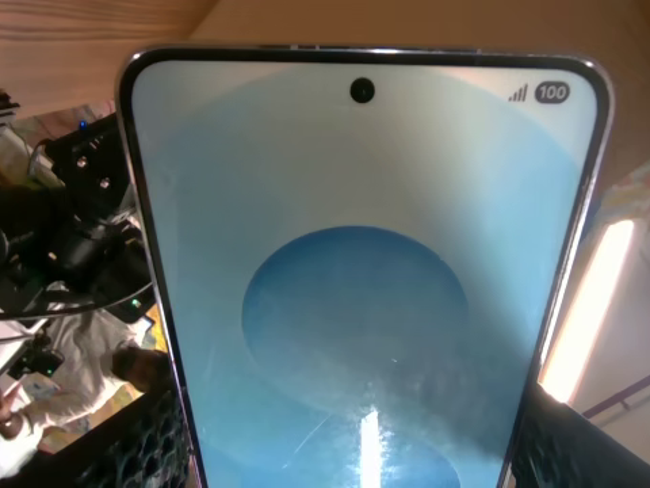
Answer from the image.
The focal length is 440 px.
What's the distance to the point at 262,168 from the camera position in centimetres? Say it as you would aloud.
Seven centimetres.
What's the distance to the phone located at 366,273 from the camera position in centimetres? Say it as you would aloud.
Seven centimetres.
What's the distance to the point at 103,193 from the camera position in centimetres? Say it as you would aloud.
Thirty-three centimetres.
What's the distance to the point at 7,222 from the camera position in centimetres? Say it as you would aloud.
Forty-one centimetres.
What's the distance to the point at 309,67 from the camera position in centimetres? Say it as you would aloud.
Six centimetres.
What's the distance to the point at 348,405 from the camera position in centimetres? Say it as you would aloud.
Nine centimetres.
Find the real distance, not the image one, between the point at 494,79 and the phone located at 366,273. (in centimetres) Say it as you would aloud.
Four centimetres.
